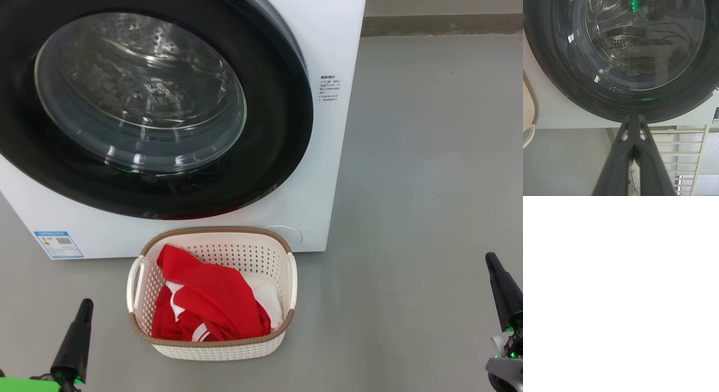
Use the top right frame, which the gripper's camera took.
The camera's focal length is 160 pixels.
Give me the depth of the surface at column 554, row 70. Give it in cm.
The surface at column 554, row 70 sits 39.0cm from the camera.
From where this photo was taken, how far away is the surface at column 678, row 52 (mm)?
Along the camera's viewing axis, the surface at column 678, row 52 is 365mm out.
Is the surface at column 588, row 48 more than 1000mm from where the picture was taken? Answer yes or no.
No.
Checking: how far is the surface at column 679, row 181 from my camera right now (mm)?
The surface at column 679, row 181 appears at a camera distance of 2033mm.
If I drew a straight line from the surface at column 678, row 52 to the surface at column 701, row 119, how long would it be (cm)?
A string stretched from the surface at column 678, row 52 to the surface at column 701, row 119 would measure 23.0cm.
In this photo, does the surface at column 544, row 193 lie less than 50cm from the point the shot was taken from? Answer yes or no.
No.
